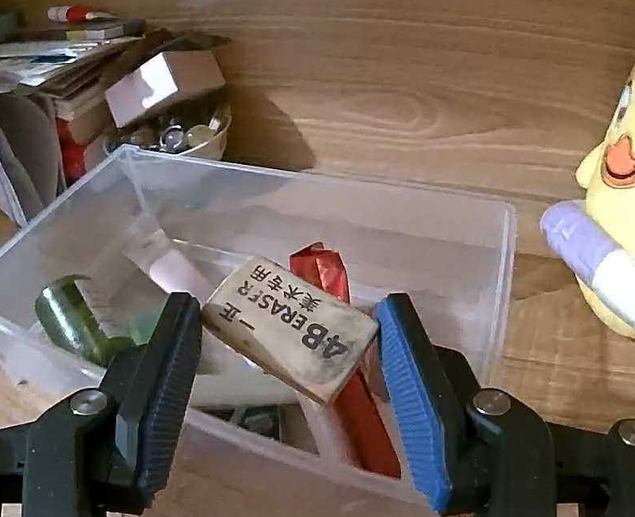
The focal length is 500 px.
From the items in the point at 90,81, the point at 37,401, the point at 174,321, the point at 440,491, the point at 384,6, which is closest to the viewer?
the point at 440,491

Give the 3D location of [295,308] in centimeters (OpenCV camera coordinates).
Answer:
(-0.5, 1.3, 12.5)

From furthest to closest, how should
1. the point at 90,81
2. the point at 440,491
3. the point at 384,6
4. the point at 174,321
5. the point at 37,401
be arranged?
1. the point at 90,81
2. the point at 384,6
3. the point at 37,401
4. the point at 174,321
5. the point at 440,491

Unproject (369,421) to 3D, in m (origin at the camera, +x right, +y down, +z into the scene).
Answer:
(0.021, 0.067, 0.196)

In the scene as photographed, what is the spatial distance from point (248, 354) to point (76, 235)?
0.729 ft

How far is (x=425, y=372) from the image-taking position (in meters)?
0.093

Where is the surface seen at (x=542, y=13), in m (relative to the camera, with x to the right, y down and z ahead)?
(0.154, -0.156, 0.279)

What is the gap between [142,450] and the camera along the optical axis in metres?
0.074

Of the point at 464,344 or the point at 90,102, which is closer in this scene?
the point at 464,344

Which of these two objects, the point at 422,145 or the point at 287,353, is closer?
the point at 287,353

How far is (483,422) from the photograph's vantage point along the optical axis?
0.079 metres

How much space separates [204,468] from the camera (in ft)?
0.755

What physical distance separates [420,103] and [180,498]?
30.8cm

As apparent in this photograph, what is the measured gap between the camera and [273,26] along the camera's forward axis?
359 mm

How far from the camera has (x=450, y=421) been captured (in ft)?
0.260

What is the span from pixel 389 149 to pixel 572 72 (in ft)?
0.520

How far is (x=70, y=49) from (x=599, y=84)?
38.8cm

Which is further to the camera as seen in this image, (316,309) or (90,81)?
(90,81)

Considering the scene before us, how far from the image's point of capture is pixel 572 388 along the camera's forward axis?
0.243 m

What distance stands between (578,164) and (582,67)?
76 mm

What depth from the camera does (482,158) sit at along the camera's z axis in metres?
0.366

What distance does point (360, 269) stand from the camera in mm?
316

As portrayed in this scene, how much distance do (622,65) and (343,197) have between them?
216mm
